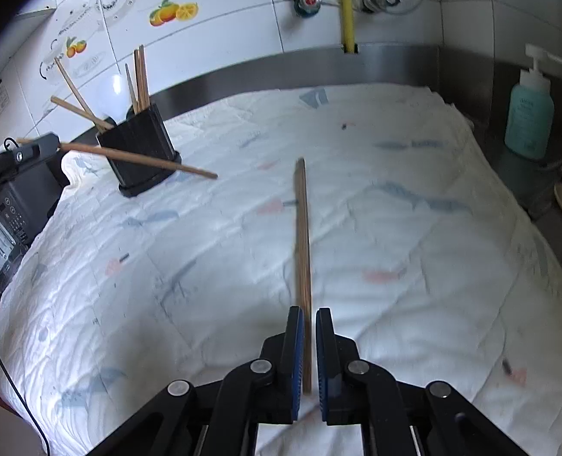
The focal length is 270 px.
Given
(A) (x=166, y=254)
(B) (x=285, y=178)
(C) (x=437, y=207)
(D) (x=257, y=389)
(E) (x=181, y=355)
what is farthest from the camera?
(B) (x=285, y=178)

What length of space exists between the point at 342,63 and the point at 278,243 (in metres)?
0.39

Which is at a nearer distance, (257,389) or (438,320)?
(257,389)

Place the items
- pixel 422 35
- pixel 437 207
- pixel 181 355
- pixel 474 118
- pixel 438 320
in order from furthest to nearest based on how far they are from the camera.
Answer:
pixel 422 35 > pixel 474 118 > pixel 437 207 > pixel 181 355 > pixel 438 320

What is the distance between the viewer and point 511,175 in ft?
0.72

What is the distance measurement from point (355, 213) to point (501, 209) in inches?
5.51

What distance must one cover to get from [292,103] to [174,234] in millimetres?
307

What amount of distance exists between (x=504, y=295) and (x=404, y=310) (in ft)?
0.24

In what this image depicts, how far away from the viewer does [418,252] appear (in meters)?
0.17

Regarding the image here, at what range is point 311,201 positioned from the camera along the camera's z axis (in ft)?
0.76

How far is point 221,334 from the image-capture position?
153 mm

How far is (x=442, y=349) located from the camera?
0.11m

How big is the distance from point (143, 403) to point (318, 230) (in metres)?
0.18

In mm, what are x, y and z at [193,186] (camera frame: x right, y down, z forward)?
(-110, -52, 318)

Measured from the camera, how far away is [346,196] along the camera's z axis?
228mm

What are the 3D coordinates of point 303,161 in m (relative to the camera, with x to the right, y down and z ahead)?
(0.025, -0.075, 0.291)

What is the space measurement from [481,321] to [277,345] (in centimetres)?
12.2

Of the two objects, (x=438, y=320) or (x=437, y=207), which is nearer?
(x=438, y=320)

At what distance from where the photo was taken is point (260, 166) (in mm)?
310

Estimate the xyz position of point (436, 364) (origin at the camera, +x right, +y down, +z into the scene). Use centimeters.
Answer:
(8.0, 7.1, 10.8)

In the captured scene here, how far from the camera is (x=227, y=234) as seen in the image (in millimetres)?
227

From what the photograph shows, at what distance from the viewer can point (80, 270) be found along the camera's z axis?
25.2 cm

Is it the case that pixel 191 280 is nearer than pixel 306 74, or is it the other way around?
pixel 191 280
